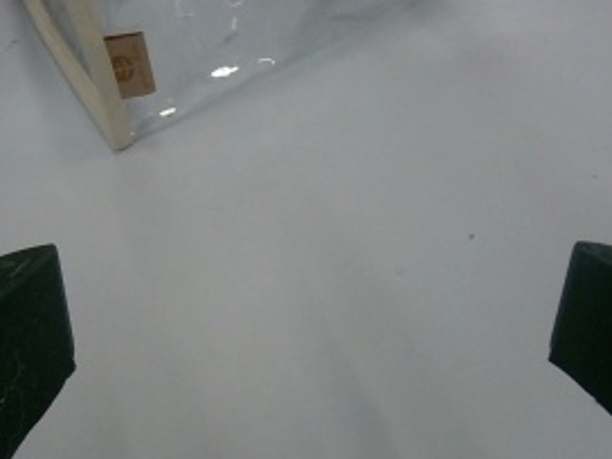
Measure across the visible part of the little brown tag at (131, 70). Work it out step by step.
Real span ≈ 2.9 cm
Edges: (123, 35), (138, 96)
Apparent span = √((138 - 123)² + (96 - 35)²) = 63 px
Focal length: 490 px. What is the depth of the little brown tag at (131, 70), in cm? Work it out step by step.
Depth = focal length · real span / apparent span = 490 · 2.9 / 63 = 22.6 cm
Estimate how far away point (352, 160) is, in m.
0.24
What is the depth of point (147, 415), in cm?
19.8
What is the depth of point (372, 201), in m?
0.23
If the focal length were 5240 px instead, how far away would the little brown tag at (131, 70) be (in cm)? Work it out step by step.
Depth = focal length · real span / apparent span = 5240 · 2.9 / 63 = 241.2 cm
